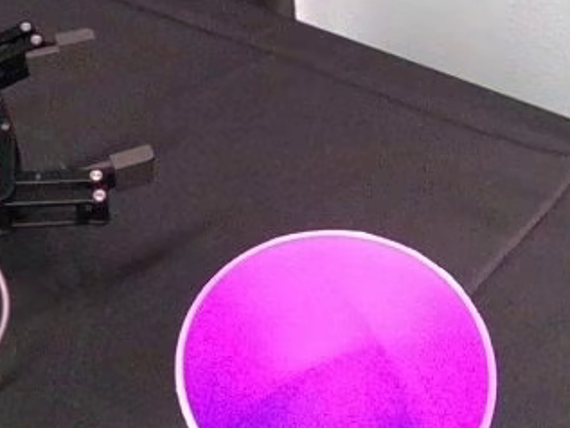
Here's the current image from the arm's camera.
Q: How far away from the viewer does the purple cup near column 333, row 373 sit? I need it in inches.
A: about 7 inches
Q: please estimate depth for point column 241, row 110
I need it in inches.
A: about 20 inches
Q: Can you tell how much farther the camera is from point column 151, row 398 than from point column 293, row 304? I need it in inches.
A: about 6 inches
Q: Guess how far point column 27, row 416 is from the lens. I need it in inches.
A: about 13 inches
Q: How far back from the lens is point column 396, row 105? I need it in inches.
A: about 20 inches
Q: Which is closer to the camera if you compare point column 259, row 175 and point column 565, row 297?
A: point column 565, row 297
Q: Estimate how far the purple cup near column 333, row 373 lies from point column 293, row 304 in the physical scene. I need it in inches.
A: about 1 inch
